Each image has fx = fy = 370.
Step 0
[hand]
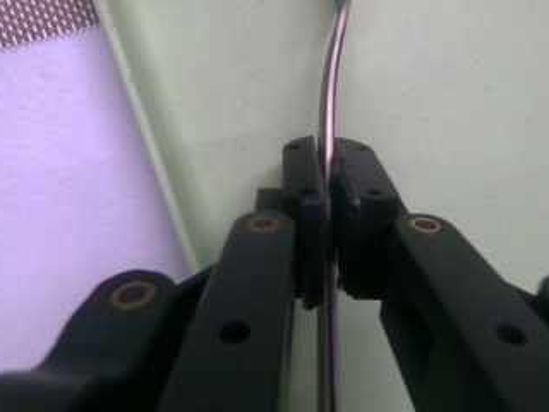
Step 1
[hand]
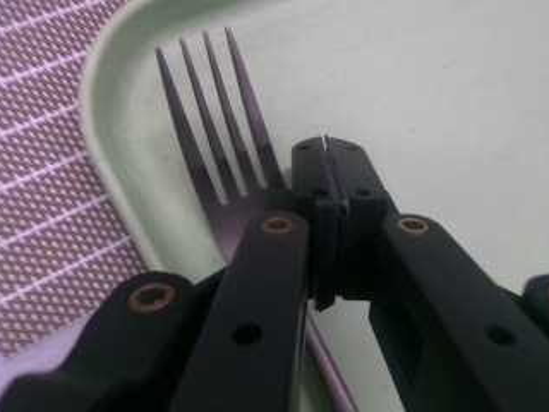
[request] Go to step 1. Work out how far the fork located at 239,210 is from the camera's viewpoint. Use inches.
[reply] Close to 4.0 inches.
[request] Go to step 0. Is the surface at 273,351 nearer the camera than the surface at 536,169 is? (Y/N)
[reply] Y.
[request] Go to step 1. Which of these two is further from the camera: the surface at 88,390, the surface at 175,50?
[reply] The surface at 175,50 is the more distant one.
